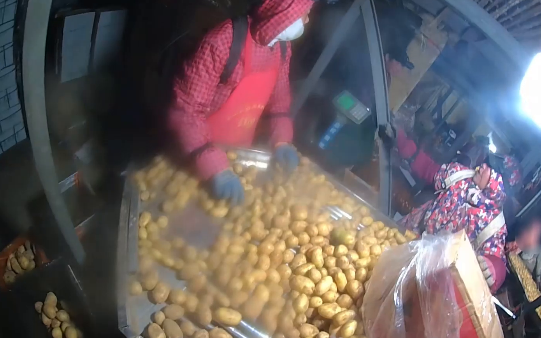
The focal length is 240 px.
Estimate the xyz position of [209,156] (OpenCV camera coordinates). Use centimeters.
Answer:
(-20.0, -4.3, 76.6)

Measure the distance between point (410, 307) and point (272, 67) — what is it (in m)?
0.86

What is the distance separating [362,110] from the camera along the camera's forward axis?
4.490 feet

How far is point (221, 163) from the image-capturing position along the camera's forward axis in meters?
0.78

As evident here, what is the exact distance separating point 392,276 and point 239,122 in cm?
74.9

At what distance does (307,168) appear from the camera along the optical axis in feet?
3.47

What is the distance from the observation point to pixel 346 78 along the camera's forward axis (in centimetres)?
152.2

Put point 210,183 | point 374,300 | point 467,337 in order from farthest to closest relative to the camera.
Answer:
1. point 210,183
2. point 374,300
3. point 467,337

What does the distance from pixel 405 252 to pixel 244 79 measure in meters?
0.73

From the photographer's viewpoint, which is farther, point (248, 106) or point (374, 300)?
point (248, 106)

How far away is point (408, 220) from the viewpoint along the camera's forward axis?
1.10 meters

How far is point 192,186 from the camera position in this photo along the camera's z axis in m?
0.76

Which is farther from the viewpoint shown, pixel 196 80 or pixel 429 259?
pixel 196 80

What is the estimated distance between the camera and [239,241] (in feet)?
2.22

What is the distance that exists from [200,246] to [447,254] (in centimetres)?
61.6

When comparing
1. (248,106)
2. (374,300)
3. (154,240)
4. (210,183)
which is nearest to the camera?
(374,300)

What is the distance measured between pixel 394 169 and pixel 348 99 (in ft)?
4.88

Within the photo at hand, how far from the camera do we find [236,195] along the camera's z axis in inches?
30.30

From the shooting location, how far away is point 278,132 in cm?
102.9

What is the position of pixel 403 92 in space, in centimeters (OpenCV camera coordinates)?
(122.6, -74.6, 191.8)

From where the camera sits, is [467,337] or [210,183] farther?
[210,183]

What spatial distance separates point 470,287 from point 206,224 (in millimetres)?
714

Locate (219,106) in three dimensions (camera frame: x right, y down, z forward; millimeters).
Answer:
(-180, -222, 814)
